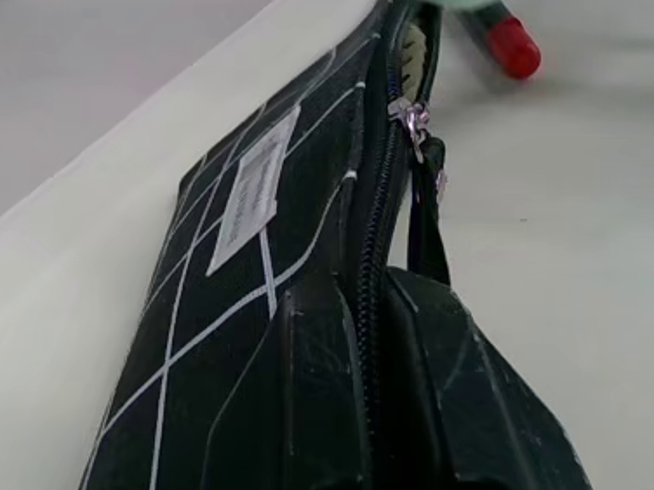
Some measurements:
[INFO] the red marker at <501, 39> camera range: 30.7 cm
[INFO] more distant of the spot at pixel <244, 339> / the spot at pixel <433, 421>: The spot at pixel <244, 339>
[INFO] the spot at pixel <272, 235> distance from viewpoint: 14.5 cm
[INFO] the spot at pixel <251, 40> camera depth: 40.4 cm
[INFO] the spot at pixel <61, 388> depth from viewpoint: 21.4 cm
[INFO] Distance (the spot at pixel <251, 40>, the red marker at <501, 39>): 15.8 cm
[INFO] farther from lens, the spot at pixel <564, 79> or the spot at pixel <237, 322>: The spot at pixel <564, 79>
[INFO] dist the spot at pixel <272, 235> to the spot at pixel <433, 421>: 8.6 cm
